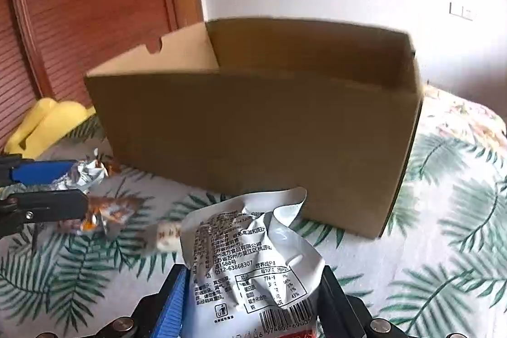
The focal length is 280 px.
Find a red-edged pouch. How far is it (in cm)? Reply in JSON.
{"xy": [253, 288], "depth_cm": 9.8}
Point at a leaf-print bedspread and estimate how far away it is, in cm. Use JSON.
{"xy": [463, 224], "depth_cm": 20.3}
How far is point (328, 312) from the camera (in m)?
0.089
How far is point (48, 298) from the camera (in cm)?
18.8
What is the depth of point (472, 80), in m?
1.354
